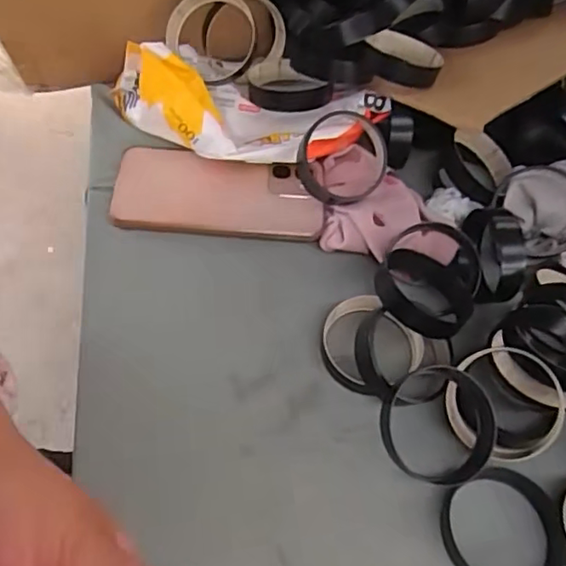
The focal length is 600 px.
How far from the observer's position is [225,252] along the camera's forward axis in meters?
0.463

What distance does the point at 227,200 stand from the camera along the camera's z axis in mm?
471

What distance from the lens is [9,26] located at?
648mm

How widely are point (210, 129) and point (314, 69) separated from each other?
0.319 ft

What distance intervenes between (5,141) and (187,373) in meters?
1.022

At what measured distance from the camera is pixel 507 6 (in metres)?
0.500

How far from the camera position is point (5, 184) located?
1274 millimetres

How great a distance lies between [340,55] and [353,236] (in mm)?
139

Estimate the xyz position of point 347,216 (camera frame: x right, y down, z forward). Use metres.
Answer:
(0.050, -0.052, 0.463)

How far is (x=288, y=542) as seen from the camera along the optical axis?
359 millimetres

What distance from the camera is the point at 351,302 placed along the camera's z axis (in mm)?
435

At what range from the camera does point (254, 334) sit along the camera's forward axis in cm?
42.9

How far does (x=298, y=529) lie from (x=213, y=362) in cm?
12.2

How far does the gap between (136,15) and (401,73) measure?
32.0 cm

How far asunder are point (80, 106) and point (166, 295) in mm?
865

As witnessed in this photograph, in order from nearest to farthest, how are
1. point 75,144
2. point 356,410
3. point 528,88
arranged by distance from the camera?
point 356,410 → point 528,88 → point 75,144

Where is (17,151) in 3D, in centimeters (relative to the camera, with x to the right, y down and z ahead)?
(-55.5, -27.6, 123.2)

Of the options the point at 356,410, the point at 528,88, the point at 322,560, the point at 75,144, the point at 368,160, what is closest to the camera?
the point at 322,560

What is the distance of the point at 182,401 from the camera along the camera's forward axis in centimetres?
39.6

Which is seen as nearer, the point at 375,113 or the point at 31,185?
the point at 375,113

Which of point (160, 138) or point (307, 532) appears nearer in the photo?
point (307, 532)

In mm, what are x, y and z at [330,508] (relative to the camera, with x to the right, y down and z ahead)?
(29, 140, 373)

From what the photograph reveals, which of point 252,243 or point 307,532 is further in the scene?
point 252,243
